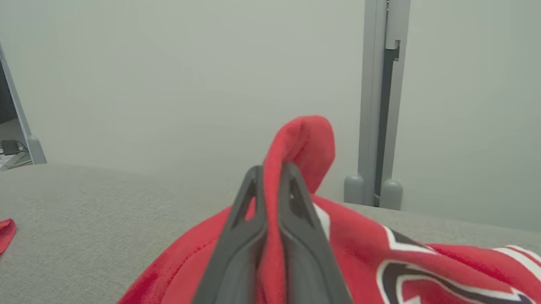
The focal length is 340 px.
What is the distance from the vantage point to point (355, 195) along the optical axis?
2.235ft

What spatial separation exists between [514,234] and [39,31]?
1.034 metres

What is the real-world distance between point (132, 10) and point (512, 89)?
722 millimetres

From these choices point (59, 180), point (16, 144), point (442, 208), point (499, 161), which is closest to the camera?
point (59, 180)

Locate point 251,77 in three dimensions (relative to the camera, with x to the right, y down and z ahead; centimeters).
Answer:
(-4.0, -14.9, 67.7)

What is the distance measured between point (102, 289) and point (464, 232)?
326mm

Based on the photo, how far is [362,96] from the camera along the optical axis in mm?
613

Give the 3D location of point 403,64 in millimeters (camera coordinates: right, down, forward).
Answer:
(220, -145, 565)

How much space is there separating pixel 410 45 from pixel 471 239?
349mm

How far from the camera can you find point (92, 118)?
88.6 cm

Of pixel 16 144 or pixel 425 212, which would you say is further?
pixel 16 144

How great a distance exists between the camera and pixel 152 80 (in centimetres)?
76.8

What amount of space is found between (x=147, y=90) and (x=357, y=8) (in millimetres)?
491

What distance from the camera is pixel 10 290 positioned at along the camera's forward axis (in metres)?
0.270

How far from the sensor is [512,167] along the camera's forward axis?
0.558m

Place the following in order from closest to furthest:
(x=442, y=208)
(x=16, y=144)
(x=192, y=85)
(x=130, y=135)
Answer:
(x=442, y=208), (x=192, y=85), (x=130, y=135), (x=16, y=144)

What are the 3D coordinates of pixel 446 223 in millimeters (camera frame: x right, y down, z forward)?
(182, 75, 358)

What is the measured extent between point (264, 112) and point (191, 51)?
199 millimetres

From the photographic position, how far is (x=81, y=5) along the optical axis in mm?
758

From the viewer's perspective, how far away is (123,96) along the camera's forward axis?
0.816 m

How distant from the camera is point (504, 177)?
56.8 cm

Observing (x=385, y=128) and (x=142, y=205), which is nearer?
(x=142, y=205)

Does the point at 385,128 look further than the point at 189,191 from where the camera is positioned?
Yes
